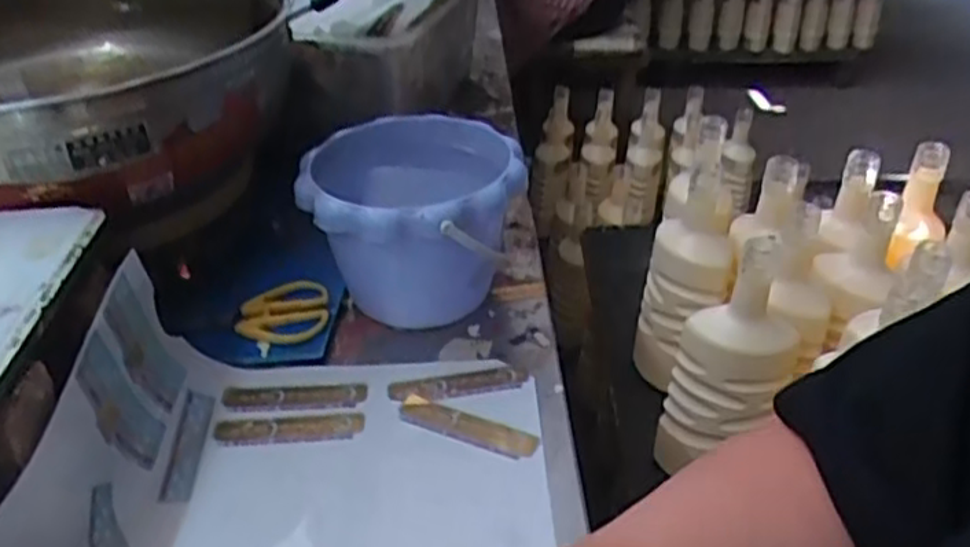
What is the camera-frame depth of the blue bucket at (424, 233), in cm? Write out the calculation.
Edge pixels: (293, 188), (527, 188)
Actual size parallel to the image plane ≈ 17.2 cm
Size in pixels = 527 − 293 = 234 px
Focal length ≈ 840 px
Depth = focal length × actual size ÷ size in pixels = 840 × 17.2 ÷ 234 = 61.7 cm
